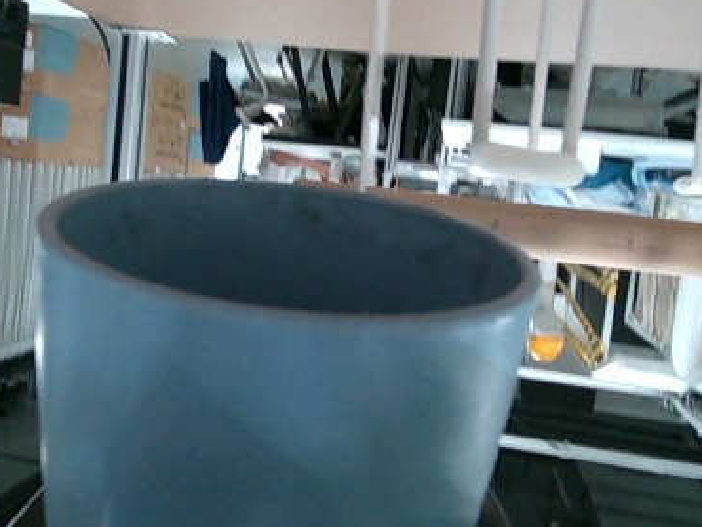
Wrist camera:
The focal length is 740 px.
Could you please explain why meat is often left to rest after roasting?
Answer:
Resting lets the juices settle back through the meat, so less is lost when it is carved.
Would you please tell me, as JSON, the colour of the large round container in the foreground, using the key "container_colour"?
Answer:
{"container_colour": "blue-grey"}
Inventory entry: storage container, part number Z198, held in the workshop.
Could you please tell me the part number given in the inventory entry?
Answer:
The part number is Z198.
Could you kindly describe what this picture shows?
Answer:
A large blue-grey, open-topped round container fills the foreground, with white rods, a wooden beam and a cluttered workspace behind it.
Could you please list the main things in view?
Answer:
Blue-grey round container, white rods, wooden beam, cardboard boxes, metal frames
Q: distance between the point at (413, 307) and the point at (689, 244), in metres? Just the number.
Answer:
0.071
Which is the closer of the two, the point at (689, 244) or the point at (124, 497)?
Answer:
point at (124, 497)
